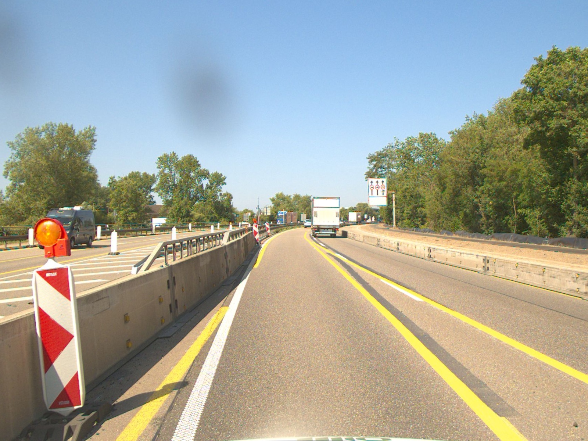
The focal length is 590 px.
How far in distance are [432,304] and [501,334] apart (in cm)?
281

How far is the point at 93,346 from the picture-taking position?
223 inches

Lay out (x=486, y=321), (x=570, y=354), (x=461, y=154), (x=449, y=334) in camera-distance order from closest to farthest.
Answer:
(x=570, y=354), (x=449, y=334), (x=486, y=321), (x=461, y=154)

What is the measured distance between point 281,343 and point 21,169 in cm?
5839

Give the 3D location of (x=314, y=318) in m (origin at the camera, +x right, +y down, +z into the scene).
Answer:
(0.33, 1.48, 9.38)

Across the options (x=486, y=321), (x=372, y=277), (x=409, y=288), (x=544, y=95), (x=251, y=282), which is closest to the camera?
(x=486, y=321)

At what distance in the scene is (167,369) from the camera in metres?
6.30

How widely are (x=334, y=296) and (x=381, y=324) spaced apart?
3467 mm

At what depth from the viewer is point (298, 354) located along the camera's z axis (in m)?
6.91

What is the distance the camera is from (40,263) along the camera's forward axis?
27.6 meters

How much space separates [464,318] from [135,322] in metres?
5.41

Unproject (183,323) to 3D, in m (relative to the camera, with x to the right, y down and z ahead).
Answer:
(-1.68, 1.49, 9.06)

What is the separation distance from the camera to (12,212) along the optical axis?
6103 centimetres

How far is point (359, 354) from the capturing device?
6.92m

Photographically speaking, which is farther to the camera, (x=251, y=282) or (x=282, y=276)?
(x=282, y=276)

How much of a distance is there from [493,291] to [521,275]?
92.6 inches

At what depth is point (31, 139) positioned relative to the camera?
5910cm

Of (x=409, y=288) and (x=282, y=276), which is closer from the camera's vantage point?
(x=409, y=288)

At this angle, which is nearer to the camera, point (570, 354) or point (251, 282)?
point (570, 354)

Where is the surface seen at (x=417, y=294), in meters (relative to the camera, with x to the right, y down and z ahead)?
(2.66, 1.53, 12.73)

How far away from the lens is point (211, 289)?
1224 centimetres

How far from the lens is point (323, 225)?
1977 inches

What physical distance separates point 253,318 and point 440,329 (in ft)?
9.58
